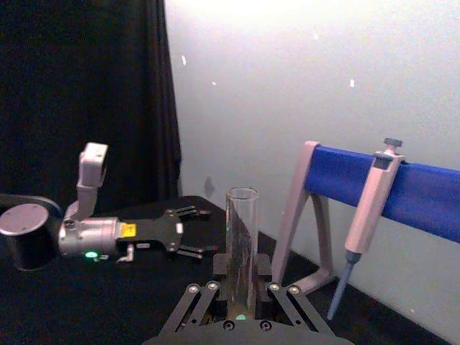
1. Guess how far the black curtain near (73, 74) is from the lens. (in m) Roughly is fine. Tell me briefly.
Its depth is about 0.86 m.
